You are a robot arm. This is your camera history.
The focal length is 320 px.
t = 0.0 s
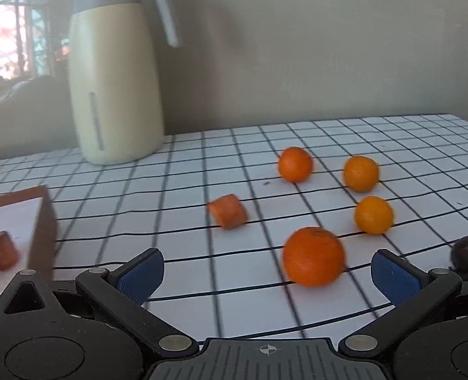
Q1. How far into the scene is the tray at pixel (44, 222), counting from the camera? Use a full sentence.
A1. The camera's distance to the tray at pixel (44, 222) comes out to 24.1 centimetres.

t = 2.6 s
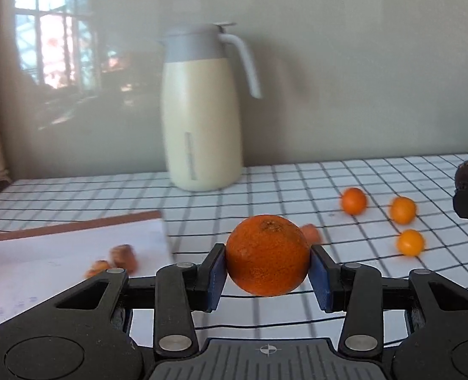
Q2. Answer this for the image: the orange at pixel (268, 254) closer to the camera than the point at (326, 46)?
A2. Yes

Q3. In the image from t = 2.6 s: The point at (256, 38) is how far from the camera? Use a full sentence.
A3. Looking through the camera, the point at (256, 38) is about 57.1 centimetres away.

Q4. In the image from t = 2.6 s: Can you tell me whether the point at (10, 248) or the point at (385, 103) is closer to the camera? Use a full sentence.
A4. From the camera's viewpoint, the closer of the point at (10, 248) and the point at (385, 103) is the point at (10, 248).

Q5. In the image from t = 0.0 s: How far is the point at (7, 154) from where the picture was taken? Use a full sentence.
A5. The depth of the point at (7, 154) is 53.9 centimetres.

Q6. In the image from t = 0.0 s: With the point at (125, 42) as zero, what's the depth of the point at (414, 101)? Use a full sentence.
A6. The depth of the point at (414, 101) exceeds that of the point at (125, 42) by 20.7 centimetres.

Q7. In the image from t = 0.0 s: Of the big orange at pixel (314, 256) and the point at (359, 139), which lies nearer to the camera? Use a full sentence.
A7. Depth-wise, of the big orange at pixel (314, 256) and the point at (359, 139), the nearer is the big orange at pixel (314, 256).

